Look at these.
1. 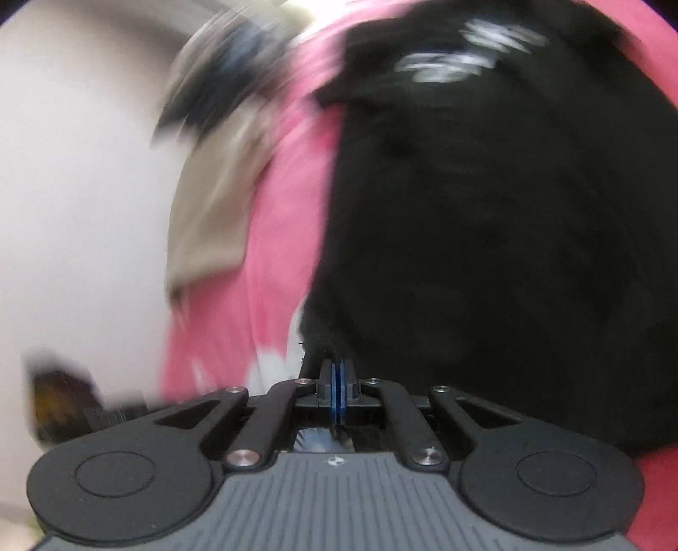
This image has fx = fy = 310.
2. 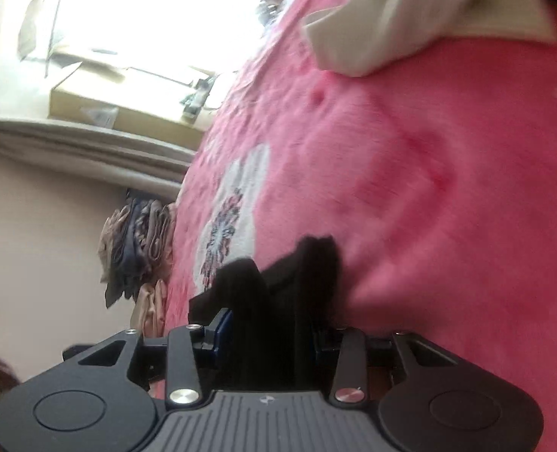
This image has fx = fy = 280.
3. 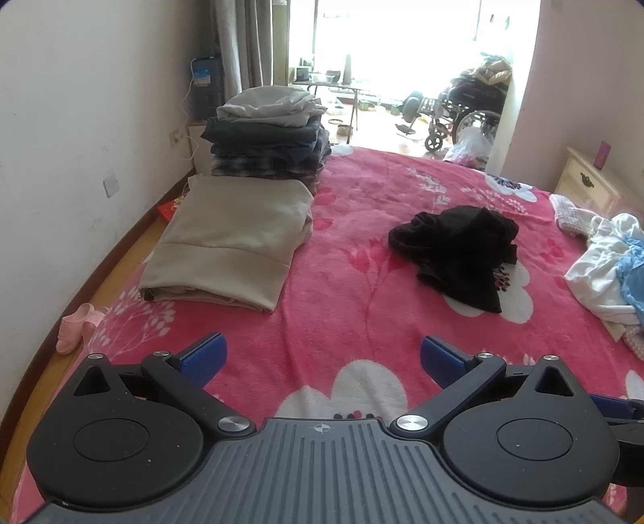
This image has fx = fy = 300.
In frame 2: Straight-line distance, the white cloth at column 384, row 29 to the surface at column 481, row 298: 14.0 cm.
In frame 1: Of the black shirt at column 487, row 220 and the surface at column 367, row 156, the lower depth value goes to the black shirt at column 487, row 220.
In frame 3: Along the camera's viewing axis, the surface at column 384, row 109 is 230.7 cm out.
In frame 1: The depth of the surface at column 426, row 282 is 18.8 cm.
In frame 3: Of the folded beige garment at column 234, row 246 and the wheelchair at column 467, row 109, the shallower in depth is the folded beige garment.
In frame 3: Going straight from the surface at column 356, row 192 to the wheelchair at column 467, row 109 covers 155.8 cm.
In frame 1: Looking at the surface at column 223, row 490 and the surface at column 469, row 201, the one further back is the surface at column 469, row 201.
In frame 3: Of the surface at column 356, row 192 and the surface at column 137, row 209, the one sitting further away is the surface at column 137, row 209.
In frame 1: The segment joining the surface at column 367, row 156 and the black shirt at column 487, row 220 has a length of 12.4 cm.
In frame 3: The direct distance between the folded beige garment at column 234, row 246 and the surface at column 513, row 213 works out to 65.6 cm.
